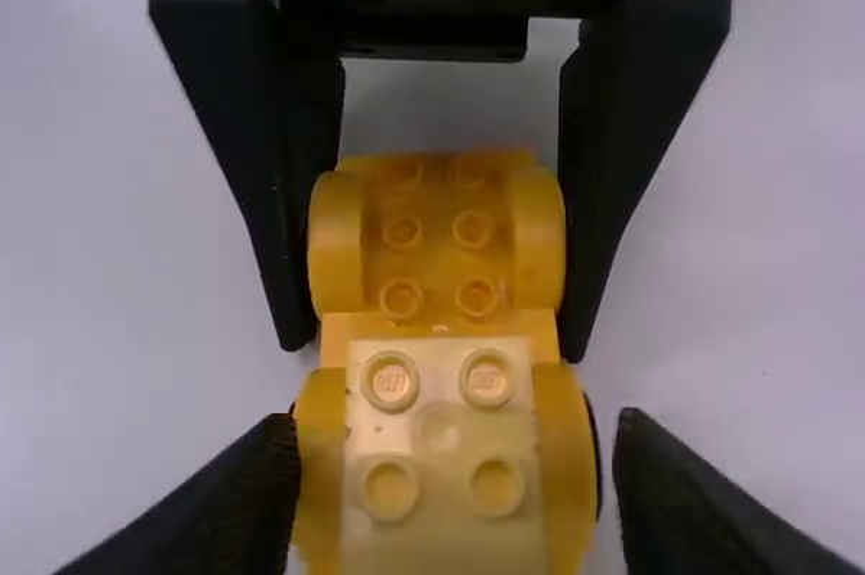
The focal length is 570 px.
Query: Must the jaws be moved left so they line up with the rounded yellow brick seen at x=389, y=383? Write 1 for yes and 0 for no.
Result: 1
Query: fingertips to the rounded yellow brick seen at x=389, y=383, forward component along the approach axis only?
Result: about 0.011 m
